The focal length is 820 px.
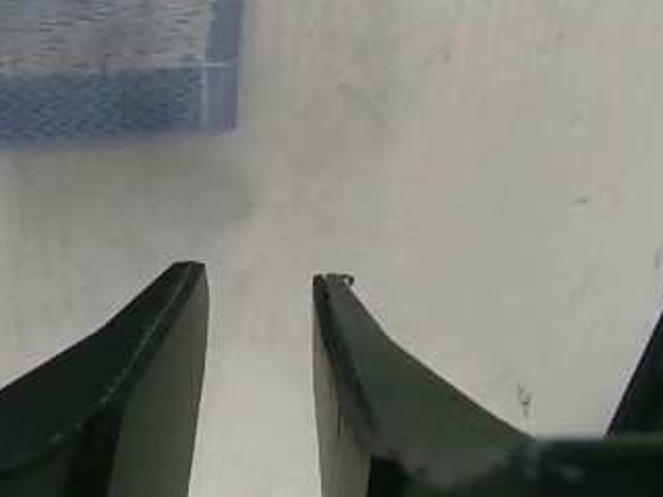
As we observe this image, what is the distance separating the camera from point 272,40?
0.152m

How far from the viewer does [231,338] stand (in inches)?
7.74

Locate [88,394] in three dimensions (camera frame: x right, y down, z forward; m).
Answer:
(-0.026, 0.016, 0.087)

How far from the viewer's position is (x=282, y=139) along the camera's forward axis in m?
0.166

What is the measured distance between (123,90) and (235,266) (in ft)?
0.167

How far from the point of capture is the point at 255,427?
0.220 m

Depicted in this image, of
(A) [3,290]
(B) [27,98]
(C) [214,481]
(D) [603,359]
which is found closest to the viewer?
(B) [27,98]

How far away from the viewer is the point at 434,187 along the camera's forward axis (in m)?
0.187

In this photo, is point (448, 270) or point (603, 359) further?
point (603, 359)

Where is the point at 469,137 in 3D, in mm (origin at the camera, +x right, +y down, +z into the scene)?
(30, -25, 181)

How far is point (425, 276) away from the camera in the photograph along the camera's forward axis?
0.203 meters

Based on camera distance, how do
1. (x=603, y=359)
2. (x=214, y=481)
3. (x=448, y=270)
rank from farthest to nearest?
1. (x=603, y=359)
2. (x=214, y=481)
3. (x=448, y=270)

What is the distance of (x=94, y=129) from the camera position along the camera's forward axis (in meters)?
0.151

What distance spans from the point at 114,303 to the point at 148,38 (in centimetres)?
6.3

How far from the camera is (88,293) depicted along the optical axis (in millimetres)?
175

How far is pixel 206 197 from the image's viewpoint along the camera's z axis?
6.65 inches

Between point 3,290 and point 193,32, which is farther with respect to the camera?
point 3,290

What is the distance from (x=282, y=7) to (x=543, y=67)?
0.200 feet

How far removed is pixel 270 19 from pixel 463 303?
3.82 inches

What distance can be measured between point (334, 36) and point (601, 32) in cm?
6.0

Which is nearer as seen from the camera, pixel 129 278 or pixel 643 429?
pixel 129 278

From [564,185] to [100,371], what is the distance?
0.137 metres

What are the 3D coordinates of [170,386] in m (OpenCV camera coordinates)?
(-0.022, 0.019, 0.110)
